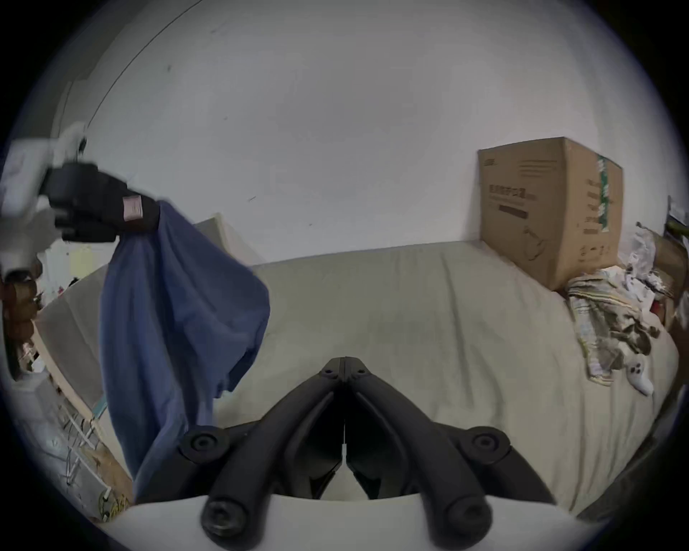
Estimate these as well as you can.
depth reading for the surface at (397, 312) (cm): 52.8
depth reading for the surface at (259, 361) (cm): 43.7
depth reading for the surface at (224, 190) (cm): 101.4
